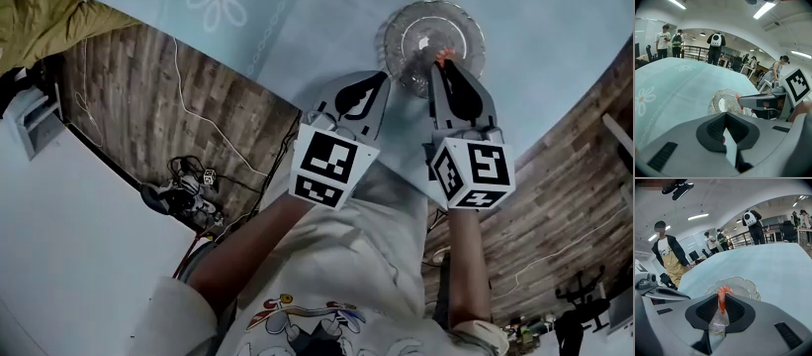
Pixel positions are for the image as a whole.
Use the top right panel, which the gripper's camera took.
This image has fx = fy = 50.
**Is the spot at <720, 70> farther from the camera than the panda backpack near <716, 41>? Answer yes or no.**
No.

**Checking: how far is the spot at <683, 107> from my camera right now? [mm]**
138 mm or so.

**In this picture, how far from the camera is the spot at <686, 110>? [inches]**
I'd estimate 5.3 in.

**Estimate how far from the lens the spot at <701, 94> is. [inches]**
Roughly 8.1 in from the viewpoint.

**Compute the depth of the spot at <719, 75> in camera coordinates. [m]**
Close to 0.408 m.

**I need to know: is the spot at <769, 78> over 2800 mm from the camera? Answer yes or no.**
No.

